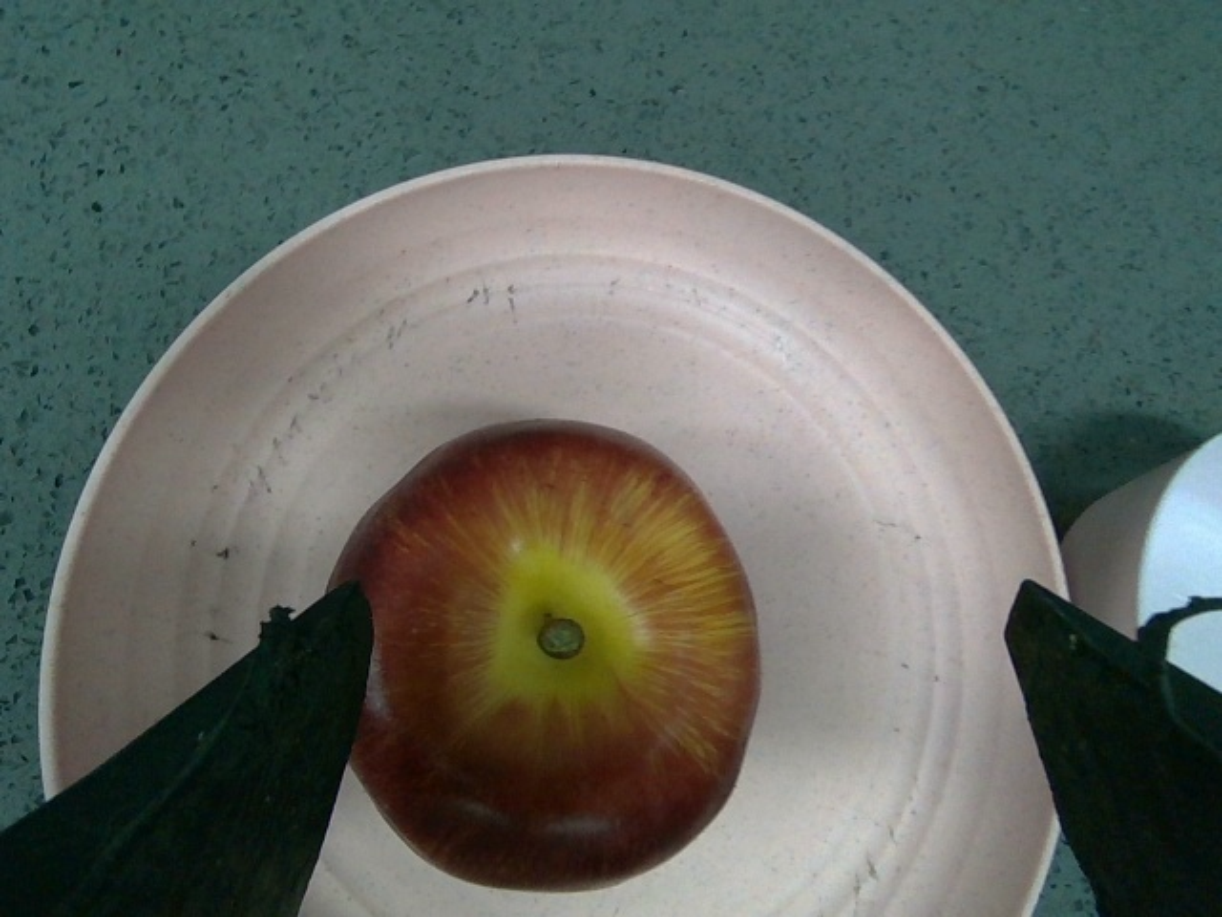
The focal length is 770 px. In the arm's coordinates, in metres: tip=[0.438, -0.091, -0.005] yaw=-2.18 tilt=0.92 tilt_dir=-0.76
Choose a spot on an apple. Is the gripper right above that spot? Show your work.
Apple: at (562, 696)
Going straight down, the gripper lands at: (660, 624)
Error right in the image ≈ -0.013 m
Error up in the image ≈ -0.011 m
Image right, in the arm's axes = (cos(yaw), sin(yaw)) = (cos(-2.18), sin(-2.18)) = (-0.572, -0.820)
Image up, in the arm's axes = (-sin(yaw), cos(yaw)) = (0.820, -0.572)
Move = error right · image right + error up · image up = -0.013 · (-0.572, -0.820) + (-0.011) · (0.820, -0.572) = (-0.002, 0.017) m
New position = tip + move = (0.438, -0.091) + (-0.002, 0.017) = (0.436, -0.074) m
Distance to move = √((-0.002)² + 0.017²) = 0.017 m
Lined up (within 0.02 m)? 0.017 < 0.02, so yes
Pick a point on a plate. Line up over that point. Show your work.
Plate: at (652, 300)
Going straight down, the gripper lands at: (660, 624)
Error right in the image ≈ 0.014 m
Error up in the image ≈ 0.094 m
Image right, in the arm's axes = (cos(yaw), sin(yaw)) = (cos(-2.18), sin(-2.18)) = (-0.572, -0.820)
Image up, in the arm's axes = (-sin(yaw), cos(yaw)) = (0.820, -0.572)
Move = error right · image right + error up · image up = 0.014 · (-0.572, -0.820) + 0.094 · (0.820, -0.572) = (0.069, -0.065) m
New position = tip + move = (0.438, -0.091) + (0.069, -0.065) = (0.507, -0.156) m
Distance to move = √(0.069² + (-0.065)²) = 0.095 m
Lined up before the move (within 0.02 m)? 0.095 ≥ 0.02, so no
